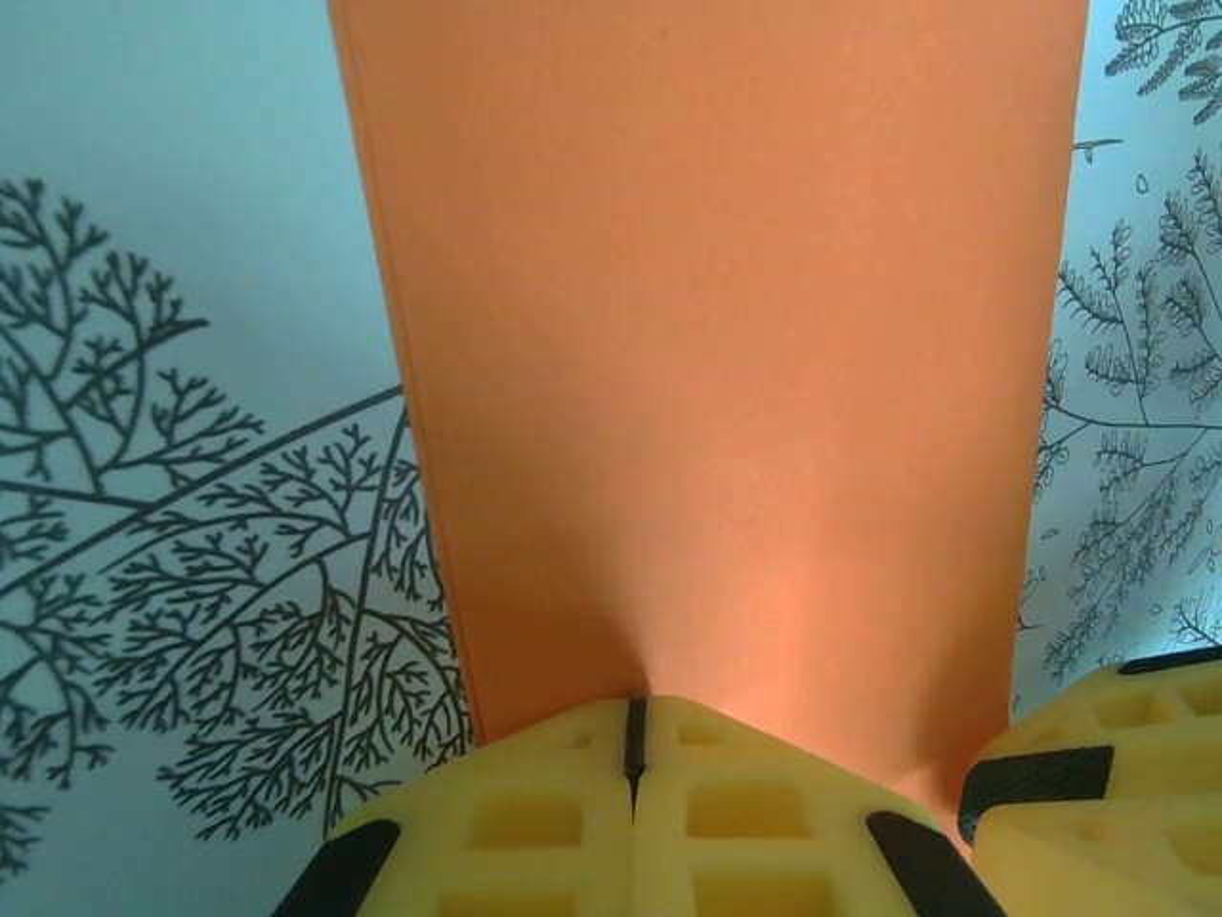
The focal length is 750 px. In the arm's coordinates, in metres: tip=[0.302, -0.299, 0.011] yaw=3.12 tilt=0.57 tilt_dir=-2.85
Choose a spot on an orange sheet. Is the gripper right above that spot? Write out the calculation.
Orange sheet: at (718, 256)
Where the gripper would land: (631, 732)
Error right in the picture ≈ 0.011 m
Error up in the picture ≈ 0.057 m
Picture right, in the arm's axes = (cos(yaw), sin(yaw)) = (cos(3.12), sin(3.12)) = (-1.000, 0.022)
Picture up, in the arm's axes = (-sin(yaw), cos(yaw)) = (-0.022, -1.000)
Move = error right * picture right + error up * picture up = 0.011 * (-1.000, 0.022) + 0.057 * (-0.022, -1.000) = (-0.012, -0.057) m
New position = tip + move = (0.302, -0.299) + (-0.012, -0.057) = (0.290, -0.356) m
Length of the move = sqrt((-0.012)^2 + (-0.057)^2) = 0.058 m
Lined up (within 0.02 m)? 0.058 >= 0.02, so no
